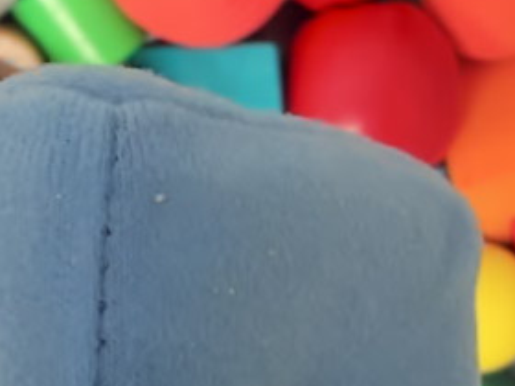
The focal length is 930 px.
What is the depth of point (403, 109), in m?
0.372
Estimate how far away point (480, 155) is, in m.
0.405
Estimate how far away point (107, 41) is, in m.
0.388
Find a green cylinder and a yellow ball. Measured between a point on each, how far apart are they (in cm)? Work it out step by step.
Green cylinder: pixel (68, 11), depth ≈ 38.7 cm
Yellow ball: pixel (506, 293), depth ≈ 41.7 cm
Offset in the image plane ≈ 22.6 cm
Depth offset = 41.7 − 38.7 = 3.0 cm
Total distance = √(offset in the image plane² + depth offset²) = √(22.6² + 3.0²) = 22.8 cm
